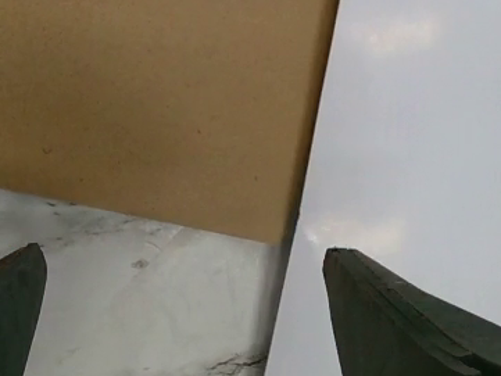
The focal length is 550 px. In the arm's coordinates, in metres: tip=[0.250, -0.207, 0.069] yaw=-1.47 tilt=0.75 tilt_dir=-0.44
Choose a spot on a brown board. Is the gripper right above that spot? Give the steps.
Brown board: at (92, 29)
Where the gripper would land: (128, 213)
Gap right in the image: about -0.011 m
Gap up in the image: about 0.063 m
Image right, in the arm's axes = (cos(yaw), sin(yaw)) = (cos(-1.47), sin(-1.47)) = (0.101, -0.995)
Image up, in the arm's axes = (-sin(yaw), cos(yaw)) = (0.995, 0.101)
Move = gap right * image right + gap up * image up = -0.011 * (0.101, -0.995) + 0.063 * (0.995, 0.101) = (0.062, 0.017) m
Target = tip + move = (0.250, -0.207) + (0.062, 0.017) = (0.312, -0.190) m
Distance to move = sqrt(0.062^2 + 0.017^2) = 0.064 m
Lined up (within 0.02 m)? 0.064 >= 0.02, so no
